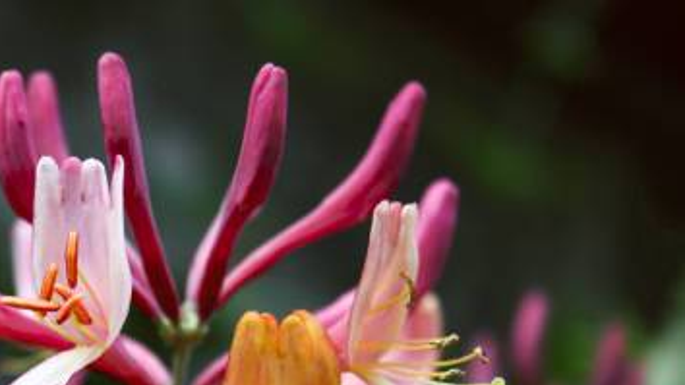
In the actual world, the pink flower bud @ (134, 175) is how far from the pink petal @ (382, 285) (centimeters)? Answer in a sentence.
It comes to 2.7 cm.
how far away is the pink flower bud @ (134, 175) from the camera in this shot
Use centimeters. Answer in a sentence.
That's 18.7 cm.
